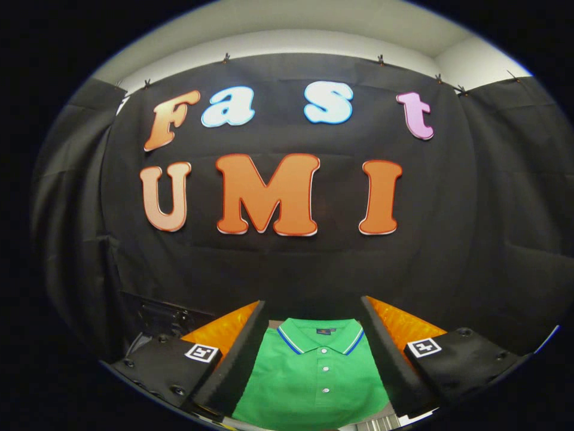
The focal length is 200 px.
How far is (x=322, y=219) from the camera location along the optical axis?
732mm

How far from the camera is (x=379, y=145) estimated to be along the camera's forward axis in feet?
2.27

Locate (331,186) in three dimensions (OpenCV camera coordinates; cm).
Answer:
(16.5, -12.7, 71.7)

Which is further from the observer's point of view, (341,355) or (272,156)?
(272,156)

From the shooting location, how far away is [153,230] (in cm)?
79.3

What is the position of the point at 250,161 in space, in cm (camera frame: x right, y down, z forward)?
(-14.3, -23.6, 72.4)

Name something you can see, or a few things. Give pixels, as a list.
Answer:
- green polo shirt (313, 377)

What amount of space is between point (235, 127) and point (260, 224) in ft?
1.56

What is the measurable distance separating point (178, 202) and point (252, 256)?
418 mm

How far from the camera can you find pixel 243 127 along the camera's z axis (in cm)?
72.4

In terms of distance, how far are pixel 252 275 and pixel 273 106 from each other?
818 mm

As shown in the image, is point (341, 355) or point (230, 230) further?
point (230, 230)

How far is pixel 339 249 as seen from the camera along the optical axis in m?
0.74

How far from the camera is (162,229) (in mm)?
784

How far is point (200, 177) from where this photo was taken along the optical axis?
0.74m

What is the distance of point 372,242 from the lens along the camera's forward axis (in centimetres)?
73.2

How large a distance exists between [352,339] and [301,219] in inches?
20.40

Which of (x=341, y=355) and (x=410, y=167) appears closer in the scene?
(x=341, y=355)
